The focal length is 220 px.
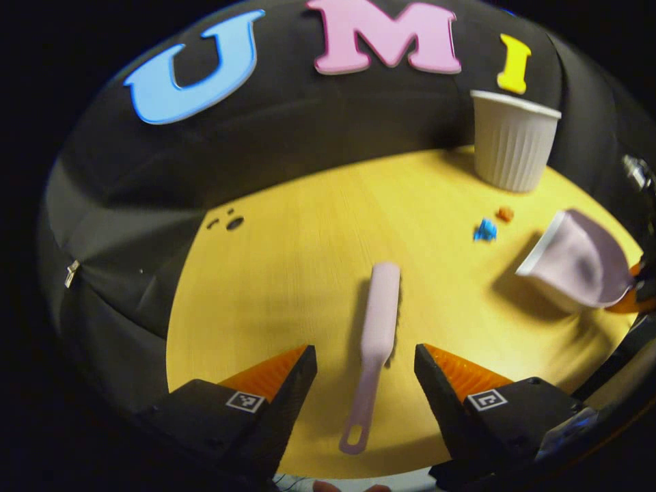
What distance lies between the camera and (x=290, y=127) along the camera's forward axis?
0.321 m

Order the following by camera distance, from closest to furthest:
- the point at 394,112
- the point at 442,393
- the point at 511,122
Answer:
the point at 442,393 < the point at 511,122 < the point at 394,112

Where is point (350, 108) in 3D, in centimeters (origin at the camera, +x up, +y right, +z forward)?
(26.6, 2.9, 30.2)

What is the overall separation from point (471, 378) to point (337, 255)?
260mm

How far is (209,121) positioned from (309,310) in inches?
14.74

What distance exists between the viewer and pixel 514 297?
0.192 meters

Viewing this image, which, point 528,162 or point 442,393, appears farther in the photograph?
point 528,162

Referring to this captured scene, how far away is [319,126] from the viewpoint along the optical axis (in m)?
0.331

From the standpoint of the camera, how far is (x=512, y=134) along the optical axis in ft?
0.693

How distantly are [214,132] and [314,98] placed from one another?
0.586ft

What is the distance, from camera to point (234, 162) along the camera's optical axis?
363 millimetres

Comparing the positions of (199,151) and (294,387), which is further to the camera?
(199,151)

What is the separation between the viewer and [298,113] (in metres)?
0.299

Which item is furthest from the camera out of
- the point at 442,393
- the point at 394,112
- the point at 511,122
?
the point at 394,112

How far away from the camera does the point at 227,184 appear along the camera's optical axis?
41.0cm

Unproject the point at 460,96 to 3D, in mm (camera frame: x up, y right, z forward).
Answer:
(340, 239, 268)

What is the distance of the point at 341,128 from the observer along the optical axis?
0.340 meters

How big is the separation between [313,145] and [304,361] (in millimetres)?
385

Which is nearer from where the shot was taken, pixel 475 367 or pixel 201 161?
pixel 475 367

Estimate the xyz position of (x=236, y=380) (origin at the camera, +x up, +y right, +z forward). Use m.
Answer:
(-0.075, -0.049, 0.084)

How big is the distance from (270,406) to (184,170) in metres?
0.448

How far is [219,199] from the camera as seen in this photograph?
0.446 m

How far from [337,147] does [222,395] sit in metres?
0.430
